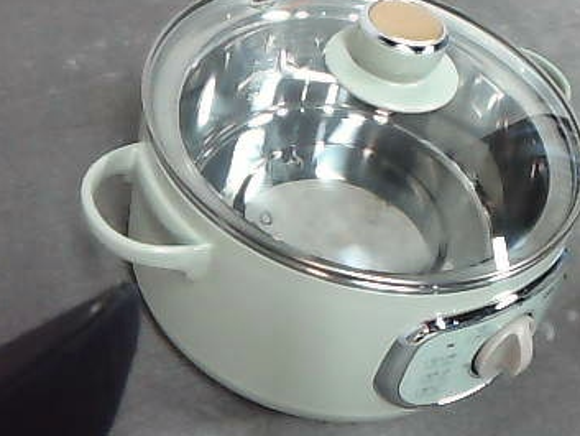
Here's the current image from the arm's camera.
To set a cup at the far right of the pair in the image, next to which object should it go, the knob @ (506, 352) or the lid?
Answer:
the knob
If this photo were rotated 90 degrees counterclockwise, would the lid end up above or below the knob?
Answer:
below
